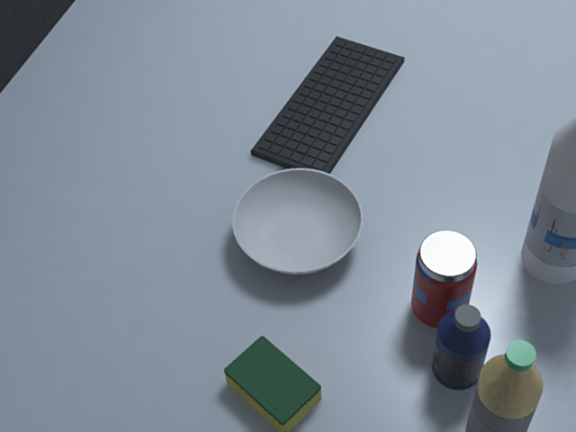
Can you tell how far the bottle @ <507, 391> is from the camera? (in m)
0.90 m
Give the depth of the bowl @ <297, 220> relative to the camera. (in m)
1.26 m
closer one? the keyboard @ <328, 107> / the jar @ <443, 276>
The jar
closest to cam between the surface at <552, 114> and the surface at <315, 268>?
The surface at <315, 268>
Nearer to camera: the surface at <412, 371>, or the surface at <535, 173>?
The surface at <412, 371>
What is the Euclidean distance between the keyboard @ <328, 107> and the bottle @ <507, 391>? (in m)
0.62 m
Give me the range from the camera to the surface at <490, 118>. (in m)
1.37 m
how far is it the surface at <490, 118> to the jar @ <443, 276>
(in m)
0.42 m
